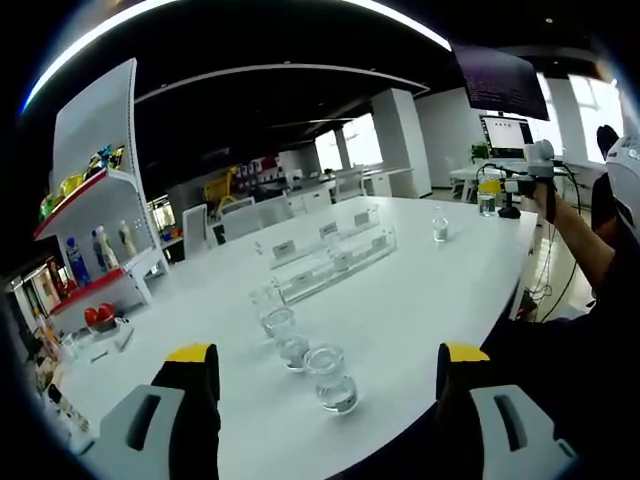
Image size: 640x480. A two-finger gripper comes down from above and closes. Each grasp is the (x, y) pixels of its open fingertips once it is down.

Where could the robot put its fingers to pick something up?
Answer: [[302, 387], [358, 367]]

